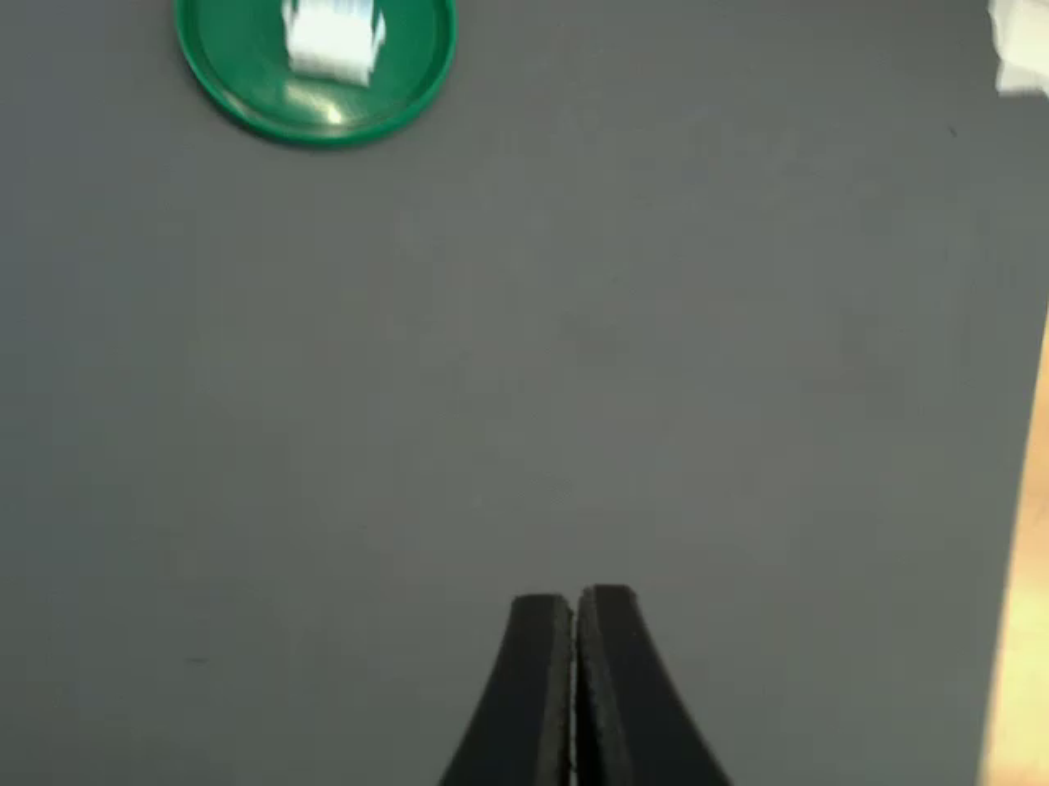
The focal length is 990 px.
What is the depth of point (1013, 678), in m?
0.31
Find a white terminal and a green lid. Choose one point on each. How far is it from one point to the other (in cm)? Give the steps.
White terminal: at (335, 38), depth ≈ 31.8 cm
Green lid: at (248, 81), depth ≈ 31.4 cm
Gap in the image plane ≈ 3.0 cm
Depth gap = 31.8 - 31.4 = 0.4 cm
Distance = sqrt(gap in the image plane^2 + depth gap^2) = sqrt(3.0^2 + 0.4^2) = 3.0 cm
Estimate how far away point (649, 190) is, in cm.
33.3
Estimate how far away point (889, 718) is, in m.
0.30
